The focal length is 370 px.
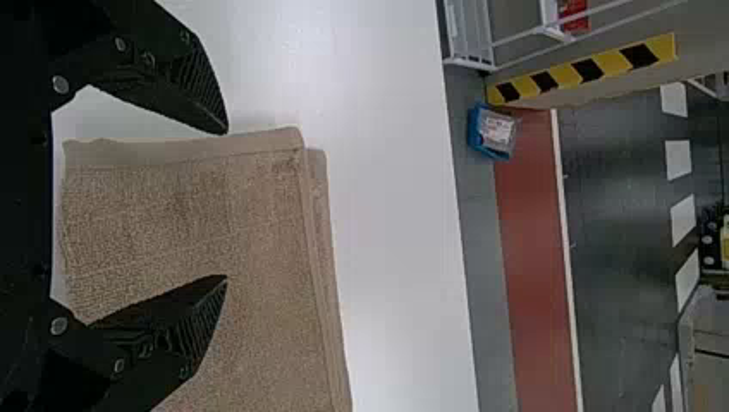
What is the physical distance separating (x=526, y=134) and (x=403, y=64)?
2.184 meters

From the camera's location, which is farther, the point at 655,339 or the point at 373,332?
the point at 655,339

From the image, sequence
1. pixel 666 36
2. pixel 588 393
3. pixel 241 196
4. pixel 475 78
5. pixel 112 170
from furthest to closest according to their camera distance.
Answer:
pixel 588 393
pixel 475 78
pixel 666 36
pixel 241 196
pixel 112 170

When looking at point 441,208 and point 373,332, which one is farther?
point 441,208

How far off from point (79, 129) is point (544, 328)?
8.727 feet

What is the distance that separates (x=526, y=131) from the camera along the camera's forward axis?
232.6 centimetres

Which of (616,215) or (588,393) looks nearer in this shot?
(588,393)

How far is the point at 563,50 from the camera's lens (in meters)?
1.677

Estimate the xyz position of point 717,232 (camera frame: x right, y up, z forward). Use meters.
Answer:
(6.215, -0.498, 6.494)

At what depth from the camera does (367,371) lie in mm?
347

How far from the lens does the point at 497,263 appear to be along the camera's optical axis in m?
2.019

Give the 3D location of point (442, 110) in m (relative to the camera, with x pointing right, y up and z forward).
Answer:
(0.089, 0.107, 0.425)

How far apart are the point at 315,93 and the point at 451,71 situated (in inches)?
64.62

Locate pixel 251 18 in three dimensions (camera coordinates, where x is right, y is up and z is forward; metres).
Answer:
(-0.090, 0.149, 0.294)

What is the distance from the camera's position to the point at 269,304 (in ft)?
0.912

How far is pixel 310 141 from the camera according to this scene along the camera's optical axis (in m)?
0.322

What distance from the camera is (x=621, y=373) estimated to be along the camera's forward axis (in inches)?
134.80

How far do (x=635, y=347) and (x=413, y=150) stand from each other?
4.557 meters

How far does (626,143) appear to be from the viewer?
12.624ft

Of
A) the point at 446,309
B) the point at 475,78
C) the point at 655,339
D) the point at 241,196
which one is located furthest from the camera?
the point at 655,339

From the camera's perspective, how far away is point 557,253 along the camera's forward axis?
8.434ft

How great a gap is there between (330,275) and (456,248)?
0.183m

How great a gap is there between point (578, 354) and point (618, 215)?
1.538 meters
